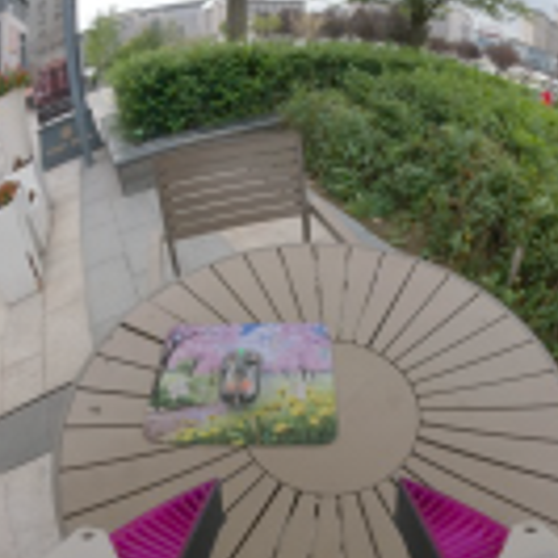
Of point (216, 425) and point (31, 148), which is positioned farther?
point (31, 148)

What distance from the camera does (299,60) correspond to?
11.280 feet

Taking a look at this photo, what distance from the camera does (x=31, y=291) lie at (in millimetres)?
2020

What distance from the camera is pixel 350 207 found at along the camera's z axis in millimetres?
2565

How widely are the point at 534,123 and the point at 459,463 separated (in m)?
2.943

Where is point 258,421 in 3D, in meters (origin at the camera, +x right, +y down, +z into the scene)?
(-0.031, 0.190, 0.469)

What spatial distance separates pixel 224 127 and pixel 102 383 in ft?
10.564

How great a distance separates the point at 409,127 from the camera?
2.498m

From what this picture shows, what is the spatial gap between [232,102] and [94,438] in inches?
139.65

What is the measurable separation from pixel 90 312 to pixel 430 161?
2218mm

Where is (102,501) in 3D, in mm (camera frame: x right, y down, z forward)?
(-240, 273, 372)

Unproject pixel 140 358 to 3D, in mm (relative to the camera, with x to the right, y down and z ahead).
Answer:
(-230, 122, 566)

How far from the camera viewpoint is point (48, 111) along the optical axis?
4063 millimetres

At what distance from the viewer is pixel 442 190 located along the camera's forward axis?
6.598 ft

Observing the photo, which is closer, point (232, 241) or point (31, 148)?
point (232, 241)

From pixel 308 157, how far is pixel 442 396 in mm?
2676

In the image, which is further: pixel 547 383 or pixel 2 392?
pixel 2 392

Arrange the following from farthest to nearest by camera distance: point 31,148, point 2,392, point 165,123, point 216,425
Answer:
1. point 31,148
2. point 165,123
3. point 2,392
4. point 216,425

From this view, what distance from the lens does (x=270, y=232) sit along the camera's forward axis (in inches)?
91.53

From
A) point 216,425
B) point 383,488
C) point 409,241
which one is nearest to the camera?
point 383,488

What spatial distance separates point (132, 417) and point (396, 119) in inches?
110.12

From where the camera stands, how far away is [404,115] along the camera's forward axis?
2.532 m

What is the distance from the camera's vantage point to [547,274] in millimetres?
1452
